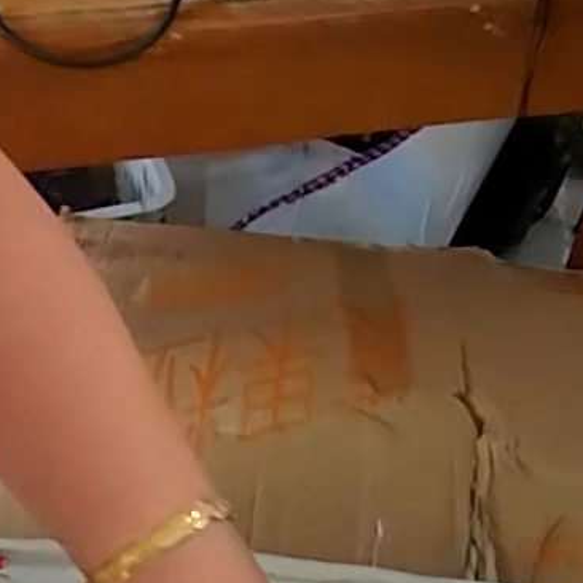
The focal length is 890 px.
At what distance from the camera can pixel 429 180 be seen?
1043 mm

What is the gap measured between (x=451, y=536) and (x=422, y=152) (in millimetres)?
542

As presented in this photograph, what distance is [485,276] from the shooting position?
0.736 meters

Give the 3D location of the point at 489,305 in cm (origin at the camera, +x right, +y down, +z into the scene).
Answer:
(15.5, 1.0, 71.0)

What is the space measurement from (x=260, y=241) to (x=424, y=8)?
29.0 centimetres

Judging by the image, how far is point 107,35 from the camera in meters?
0.482

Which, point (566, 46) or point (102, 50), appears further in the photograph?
point (566, 46)

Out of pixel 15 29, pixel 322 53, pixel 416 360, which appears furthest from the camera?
pixel 416 360

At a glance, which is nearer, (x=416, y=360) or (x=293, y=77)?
(x=293, y=77)

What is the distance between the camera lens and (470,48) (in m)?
0.542

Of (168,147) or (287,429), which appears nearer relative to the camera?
(168,147)

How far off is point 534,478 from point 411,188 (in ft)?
1.653

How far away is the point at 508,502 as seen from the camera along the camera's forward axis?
607mm

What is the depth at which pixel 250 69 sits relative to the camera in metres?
0.522

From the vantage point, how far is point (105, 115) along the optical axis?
520mm

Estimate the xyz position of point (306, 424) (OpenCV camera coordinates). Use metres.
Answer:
(0.010, 0.092, 0.628)

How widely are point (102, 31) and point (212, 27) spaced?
0.061 meters

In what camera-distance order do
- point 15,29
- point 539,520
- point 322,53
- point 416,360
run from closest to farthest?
point 15,29 < point 322,53 < point 539,520 < point 416,360

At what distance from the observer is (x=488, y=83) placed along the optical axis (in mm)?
559

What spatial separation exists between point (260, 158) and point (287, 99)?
0.632 meters

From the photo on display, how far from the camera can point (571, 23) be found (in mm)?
543

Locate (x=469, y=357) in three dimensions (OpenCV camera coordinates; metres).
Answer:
(0.131, 0.048, 0.667)

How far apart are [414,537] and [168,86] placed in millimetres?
332
